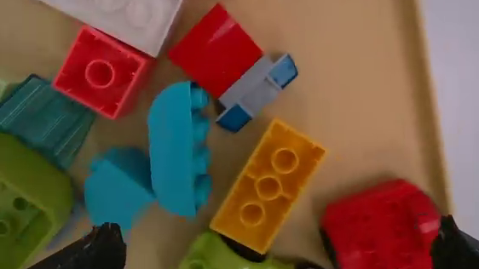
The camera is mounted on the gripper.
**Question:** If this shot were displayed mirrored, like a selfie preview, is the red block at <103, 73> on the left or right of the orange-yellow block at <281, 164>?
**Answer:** Right

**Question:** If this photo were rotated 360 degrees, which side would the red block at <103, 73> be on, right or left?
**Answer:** Left

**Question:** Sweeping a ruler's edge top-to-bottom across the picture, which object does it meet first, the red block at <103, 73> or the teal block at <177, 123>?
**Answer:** The red block

